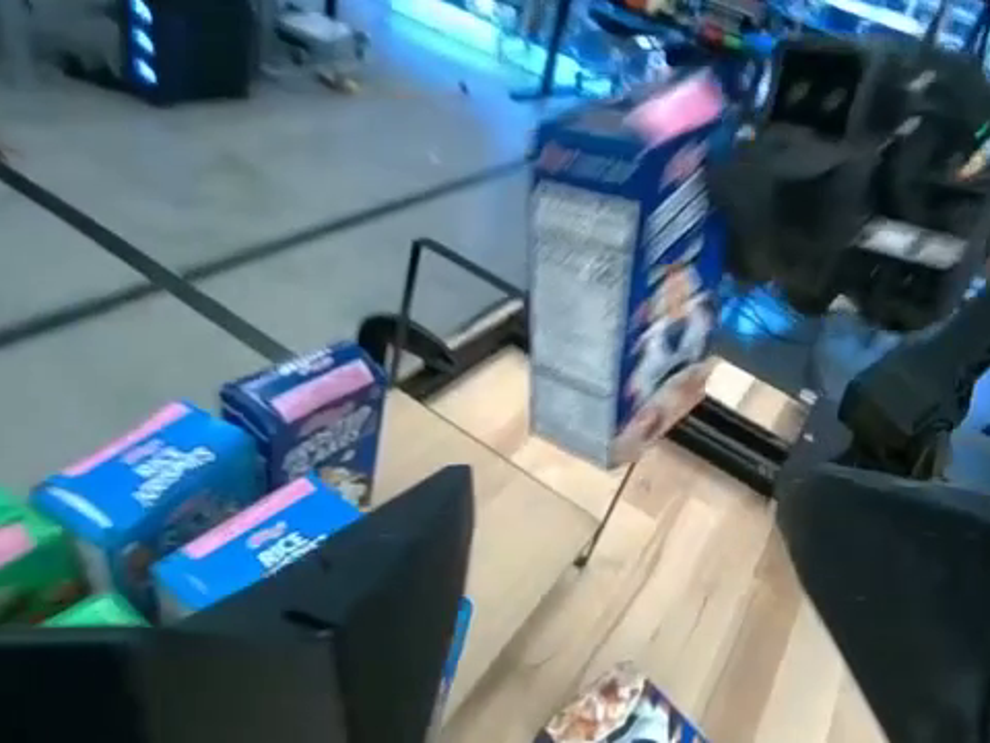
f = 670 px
1. Horizontal direction for moving the green box located at column 106, row 609 to the dark blue cereal box located at column 306, row 405? (left/right)
Format: JSON
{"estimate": "right"}
2. Which way does the dark blue cereal box located at column 306, row 405 have to go in the picture to reach the green box located at column 106, row 609? Up or down? Format: JSON
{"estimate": "down"}
3. Would the fingertips stop short of being level with the green box located at column 106, row 609 if the gripper moved 0.15 m the way it points? Format: JSON
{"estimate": false}
4. If the robot picked up the green box located at column 106, row 609 and carried it to the dark blue cereal box located at column 306, row 405, would that object end up farther from the camera or closer to it than where it started? Format: JSON
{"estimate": "farther"}
